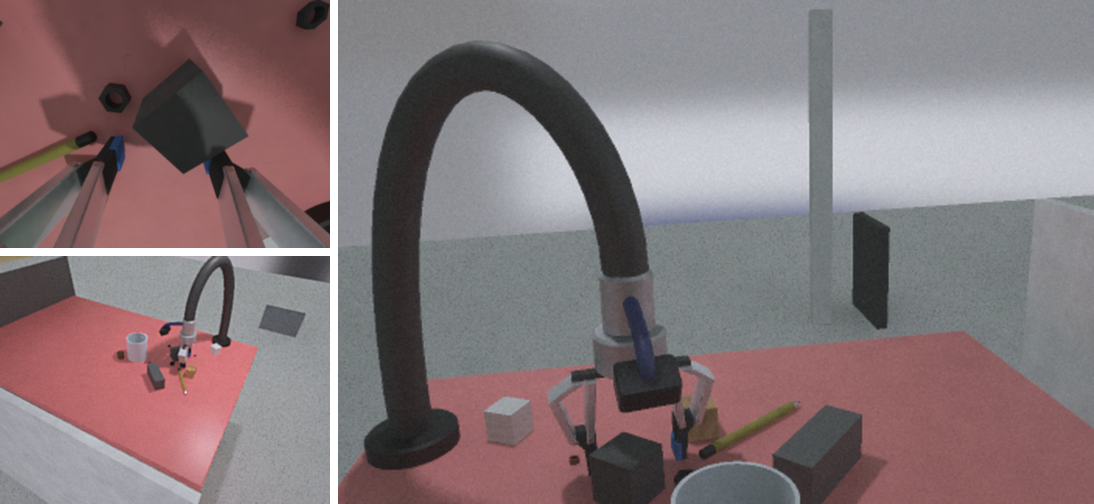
Q1. Any idea how far the pen at x=49, y=155 is from the cube at x=187, y=118 (m)? Just the number.
A1. 0.131

Q2. I'm wondering how far the nut at x=110, y=103 is from the spot at pixel x=326, y=148. Report lengths in m. Just the number.
A2. 0.199

Q3. Estimate the real-world distance between the spot at pixel x=274, y=123 and the spot at pixel x=193, y=247. Report lengths in m. Just the number.
A3. 0.220

Q4. Estimate how far from the lens the nut at x=110, y=103 is. Report lengths in m. Just the number.
A4. 0.121

